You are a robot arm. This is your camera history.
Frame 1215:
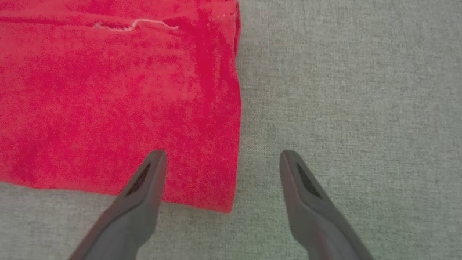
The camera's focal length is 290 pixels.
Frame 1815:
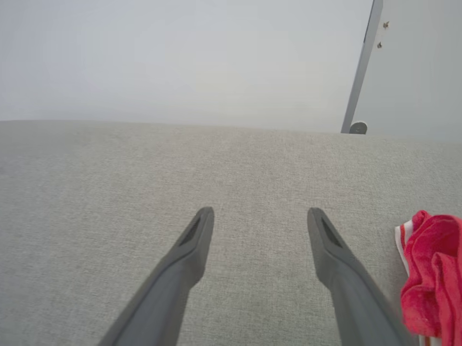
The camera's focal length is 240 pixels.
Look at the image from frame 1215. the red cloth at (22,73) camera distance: 12.9 centimetres
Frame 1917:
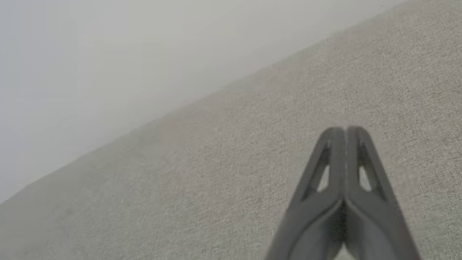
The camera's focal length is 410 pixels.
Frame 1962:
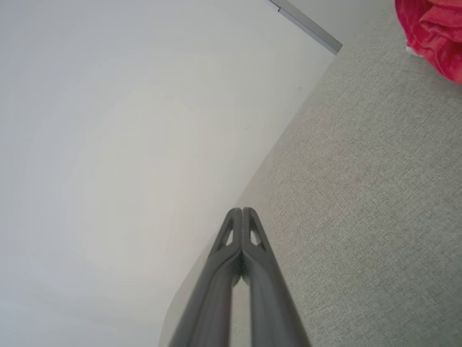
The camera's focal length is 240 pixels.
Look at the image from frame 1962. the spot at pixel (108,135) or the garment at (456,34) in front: The garment at (456,34)
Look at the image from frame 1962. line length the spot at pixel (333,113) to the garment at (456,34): 15.1 centimetres
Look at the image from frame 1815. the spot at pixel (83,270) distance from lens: 22.2 centimetres
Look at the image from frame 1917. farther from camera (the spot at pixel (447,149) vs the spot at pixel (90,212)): The spot at pixel (90,212)
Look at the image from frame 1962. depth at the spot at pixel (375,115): 22.0 centimetres
